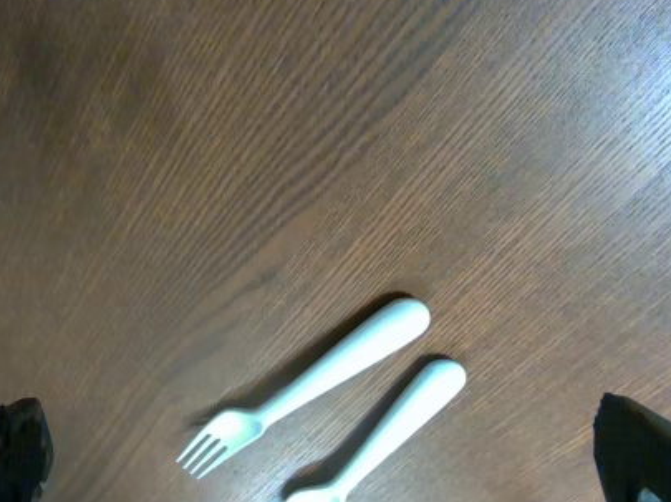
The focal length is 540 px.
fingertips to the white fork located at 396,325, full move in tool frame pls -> Right: 0.040 meters / down: 0.070 meters / forward: 0.134 meters
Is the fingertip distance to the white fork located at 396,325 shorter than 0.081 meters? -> No
